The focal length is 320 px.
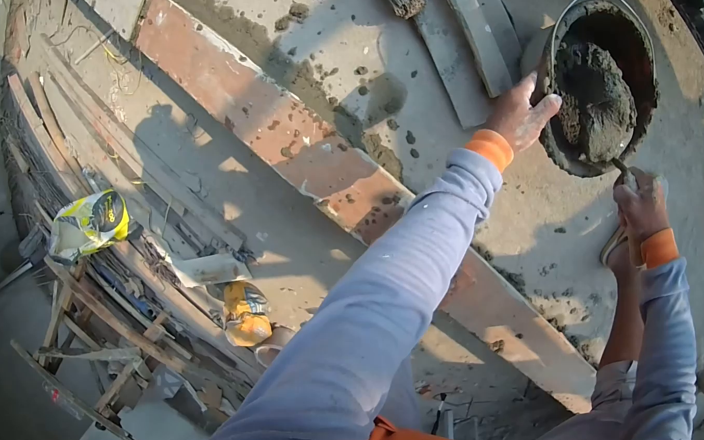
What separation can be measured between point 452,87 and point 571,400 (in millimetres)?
942

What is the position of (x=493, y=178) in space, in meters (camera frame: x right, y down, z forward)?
(0.153, -0.044, 0.321)

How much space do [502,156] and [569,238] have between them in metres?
0.415

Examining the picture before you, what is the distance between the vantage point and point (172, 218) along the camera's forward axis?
52.37 inches

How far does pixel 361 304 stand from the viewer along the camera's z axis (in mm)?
284

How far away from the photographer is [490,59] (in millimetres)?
417

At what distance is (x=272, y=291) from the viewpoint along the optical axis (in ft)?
4.661

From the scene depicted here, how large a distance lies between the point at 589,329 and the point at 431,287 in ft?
2.337

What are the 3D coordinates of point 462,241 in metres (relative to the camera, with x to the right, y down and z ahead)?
(0.117, 0.023, 0.325)

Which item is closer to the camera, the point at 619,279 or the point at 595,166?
the point at 595,166

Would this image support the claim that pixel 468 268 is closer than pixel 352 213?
Yes

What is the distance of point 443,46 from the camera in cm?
47.5

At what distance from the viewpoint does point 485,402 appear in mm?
1401

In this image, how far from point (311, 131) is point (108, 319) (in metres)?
1.762

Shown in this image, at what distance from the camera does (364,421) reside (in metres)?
0.204

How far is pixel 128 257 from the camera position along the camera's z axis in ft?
5.106

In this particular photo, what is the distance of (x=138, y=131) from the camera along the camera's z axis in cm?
126.1

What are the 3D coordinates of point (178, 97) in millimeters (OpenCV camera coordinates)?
(-704, -487, 1085)

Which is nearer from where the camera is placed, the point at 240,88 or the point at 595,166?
the point at 595,166

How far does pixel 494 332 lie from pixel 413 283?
1.546 feet

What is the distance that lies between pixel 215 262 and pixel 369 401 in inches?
51.34
